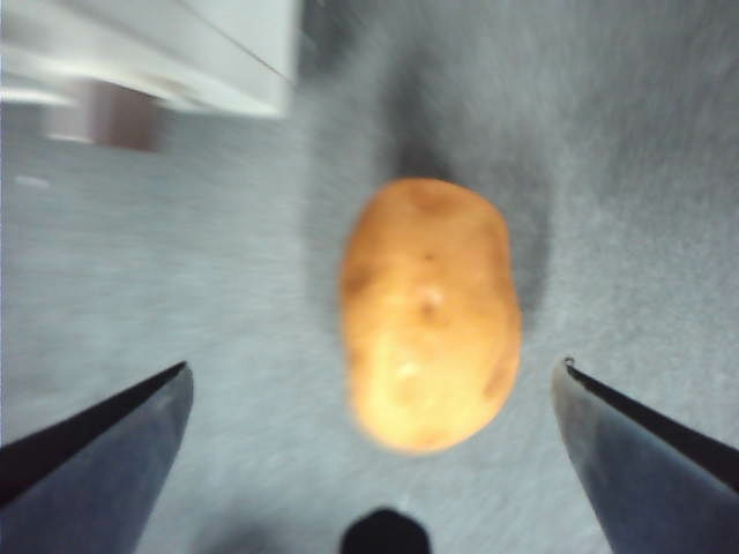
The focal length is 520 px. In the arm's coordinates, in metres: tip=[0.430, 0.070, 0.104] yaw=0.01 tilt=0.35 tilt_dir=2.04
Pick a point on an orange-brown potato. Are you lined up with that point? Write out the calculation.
Orange-brown potato: pixel (430, 313)
Where the gripper would land: (388, 358)
Error right in the picture ~ 0.011 m
Error up in the picture ~ 0.014 m
Picture right, in the arm's axes = (cos(yaw), sin(yaw)) = (cos(0.01), sin(0.01)) = (1.000, 0.010)
Picture up, in the arm's axes = (-sin(yaw), cos(yaw)) = (-0.010, 1.000)
Move = error right * picture right + error up * picture up = 0.011 * (1.000, 0.010) + 0.014 * (-0.010, 1.000) = (0.011, 0.014) m
Target = tip + move = (0.430, 0.070) + (0.011, 0.014) = (0.441, 0.084) m
Distance to move = sqrt(0.011**2 + 0.014**2) = 0.018 m
Lined up (within 0.02 m)? 0.018 < 0.02, so yes
